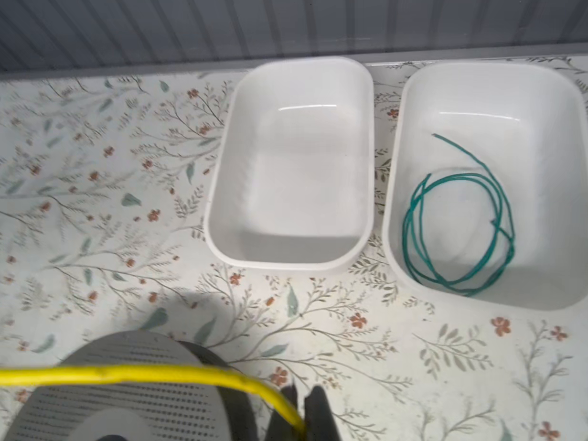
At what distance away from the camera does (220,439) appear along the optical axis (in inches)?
9.18

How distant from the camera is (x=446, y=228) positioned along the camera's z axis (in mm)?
328

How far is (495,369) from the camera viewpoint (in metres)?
0.273

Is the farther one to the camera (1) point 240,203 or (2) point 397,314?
(1) point 240,203

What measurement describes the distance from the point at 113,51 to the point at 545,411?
0.738 metres

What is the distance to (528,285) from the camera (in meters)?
0.284

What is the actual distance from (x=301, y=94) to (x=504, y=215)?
27.0 cm

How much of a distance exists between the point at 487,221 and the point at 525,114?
0.127m

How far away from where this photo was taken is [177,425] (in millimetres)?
243

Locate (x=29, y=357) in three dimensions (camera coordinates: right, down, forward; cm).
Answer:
(-29.2, 14.2, 36.5)

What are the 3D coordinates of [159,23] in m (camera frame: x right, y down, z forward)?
(-0.209, -0.286, 0.507)

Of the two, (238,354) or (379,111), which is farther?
(379,111)

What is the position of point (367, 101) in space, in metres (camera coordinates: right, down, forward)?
(0.083, -0.126, 0.362)

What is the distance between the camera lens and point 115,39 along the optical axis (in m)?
0.548

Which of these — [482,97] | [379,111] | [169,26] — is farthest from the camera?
[169,26]

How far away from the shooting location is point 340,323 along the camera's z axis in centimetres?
31.4

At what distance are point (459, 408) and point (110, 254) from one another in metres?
0.404

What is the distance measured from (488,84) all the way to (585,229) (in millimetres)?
172

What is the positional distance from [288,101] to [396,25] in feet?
0.615

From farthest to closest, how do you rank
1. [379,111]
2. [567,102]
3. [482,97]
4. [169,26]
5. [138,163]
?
[169,26]
[138,163]
[379,111]
[482,97]
[567,102]

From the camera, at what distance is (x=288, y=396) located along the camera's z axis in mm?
95

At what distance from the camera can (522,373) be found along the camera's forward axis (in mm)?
267

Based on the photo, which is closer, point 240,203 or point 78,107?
point 240,203
